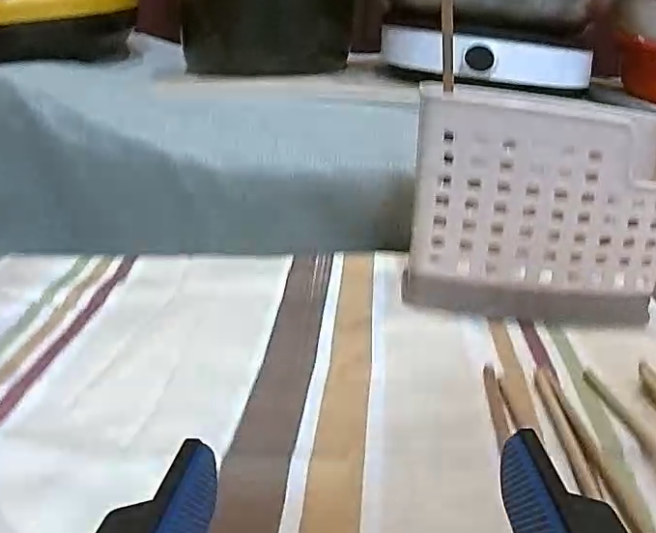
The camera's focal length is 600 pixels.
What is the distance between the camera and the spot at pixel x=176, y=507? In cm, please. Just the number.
9.3
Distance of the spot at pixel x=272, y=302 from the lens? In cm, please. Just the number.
40.5
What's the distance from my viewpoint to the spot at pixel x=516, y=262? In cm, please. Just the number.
38.1
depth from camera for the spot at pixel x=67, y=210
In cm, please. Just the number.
57.1
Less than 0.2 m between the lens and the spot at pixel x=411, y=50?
no
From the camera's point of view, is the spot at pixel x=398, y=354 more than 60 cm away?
no
